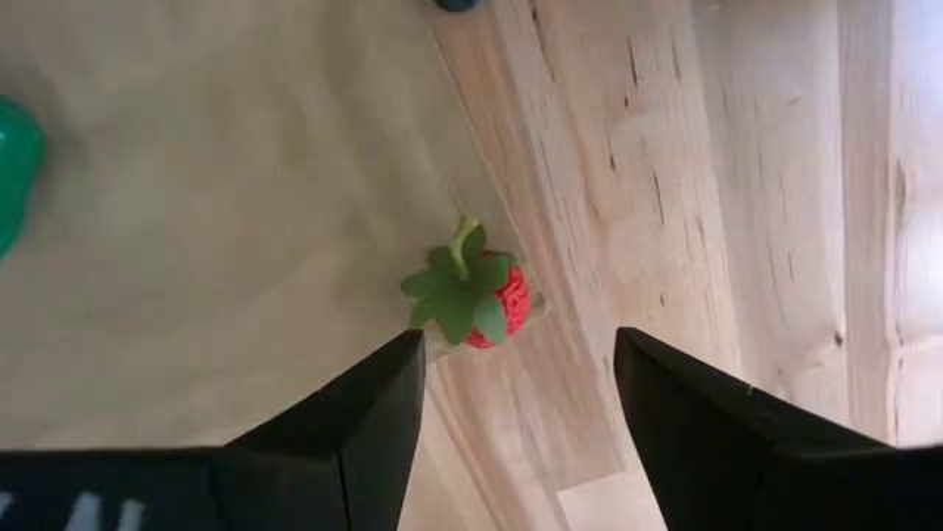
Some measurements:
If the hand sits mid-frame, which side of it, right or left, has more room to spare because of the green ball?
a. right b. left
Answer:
a
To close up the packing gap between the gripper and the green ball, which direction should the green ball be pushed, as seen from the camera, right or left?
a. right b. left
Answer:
a
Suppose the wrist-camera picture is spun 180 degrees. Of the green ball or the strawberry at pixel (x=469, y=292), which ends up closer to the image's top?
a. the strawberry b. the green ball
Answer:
a
